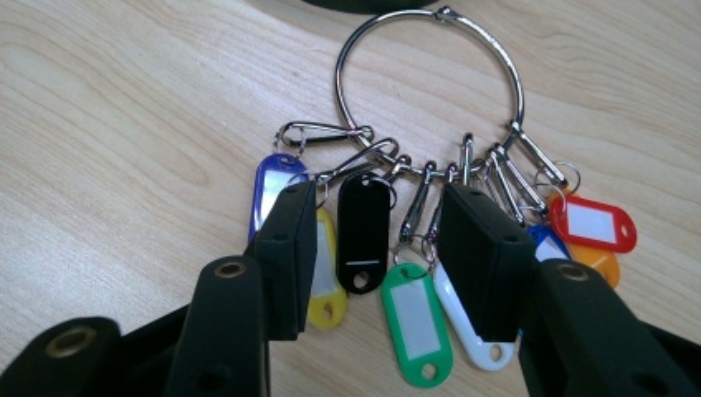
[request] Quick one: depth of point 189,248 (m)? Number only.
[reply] 0.139
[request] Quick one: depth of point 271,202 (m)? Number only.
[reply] 0.140
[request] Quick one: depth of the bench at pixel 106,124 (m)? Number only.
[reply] 0.145
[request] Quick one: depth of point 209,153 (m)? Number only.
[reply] 0.147
